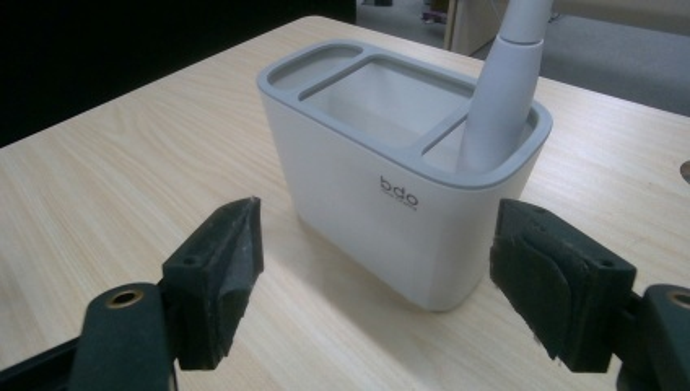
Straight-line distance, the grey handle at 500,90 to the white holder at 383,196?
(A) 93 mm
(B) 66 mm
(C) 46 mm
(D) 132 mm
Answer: (B)
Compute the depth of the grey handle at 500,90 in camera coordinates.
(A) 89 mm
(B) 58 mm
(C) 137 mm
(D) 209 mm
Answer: (C)
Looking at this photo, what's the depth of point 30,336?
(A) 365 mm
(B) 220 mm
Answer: (B)
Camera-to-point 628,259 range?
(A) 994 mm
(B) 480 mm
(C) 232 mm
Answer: (C)
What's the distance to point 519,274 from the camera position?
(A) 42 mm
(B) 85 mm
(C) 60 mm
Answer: (B)
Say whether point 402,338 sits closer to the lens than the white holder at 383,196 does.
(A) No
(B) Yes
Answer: (A)
